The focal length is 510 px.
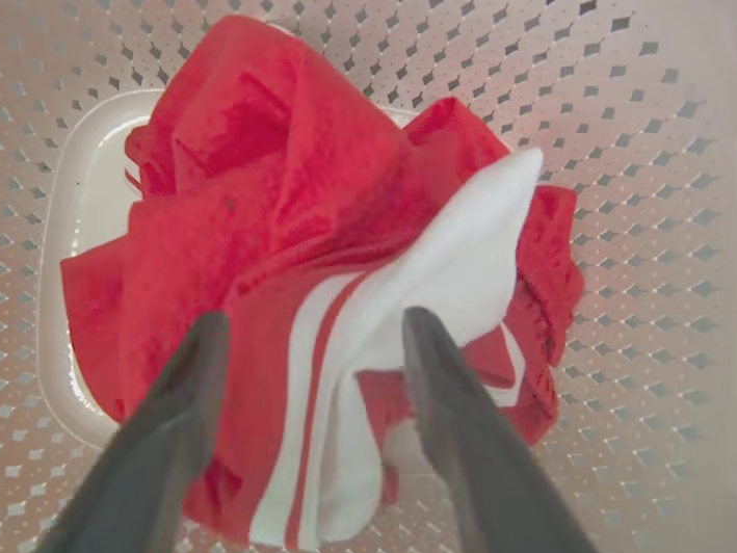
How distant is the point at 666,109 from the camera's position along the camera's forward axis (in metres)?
0.204

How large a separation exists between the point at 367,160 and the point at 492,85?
0.328ft

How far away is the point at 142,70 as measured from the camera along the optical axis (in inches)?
9.44

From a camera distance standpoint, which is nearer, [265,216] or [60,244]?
[265,216]

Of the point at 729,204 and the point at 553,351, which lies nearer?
the point at 729,204

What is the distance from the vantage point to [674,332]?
0.673 ft

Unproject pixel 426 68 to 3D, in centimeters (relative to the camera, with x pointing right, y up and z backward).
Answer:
(2.6, 9.5, -24.1)

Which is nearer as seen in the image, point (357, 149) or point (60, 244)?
point (357, 149)

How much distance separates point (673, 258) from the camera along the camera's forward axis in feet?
0.691

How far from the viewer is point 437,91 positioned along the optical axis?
0.256 metres

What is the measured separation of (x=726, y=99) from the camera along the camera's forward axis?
184 millimetres

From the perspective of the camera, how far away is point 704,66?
186 millimetres

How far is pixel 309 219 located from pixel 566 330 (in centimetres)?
15.0

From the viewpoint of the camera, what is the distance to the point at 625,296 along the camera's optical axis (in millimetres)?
231

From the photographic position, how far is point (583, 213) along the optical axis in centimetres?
25.8

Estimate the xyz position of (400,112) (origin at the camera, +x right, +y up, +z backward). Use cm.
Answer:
(1.6, 8.5, -27.2)

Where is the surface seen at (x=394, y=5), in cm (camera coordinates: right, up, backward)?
(1.0, 10.7, -20.6)

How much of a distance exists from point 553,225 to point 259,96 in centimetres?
15.0

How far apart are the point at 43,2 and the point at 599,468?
0.288 metres

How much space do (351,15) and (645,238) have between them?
0.502 ft

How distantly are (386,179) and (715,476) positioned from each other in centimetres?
14.9
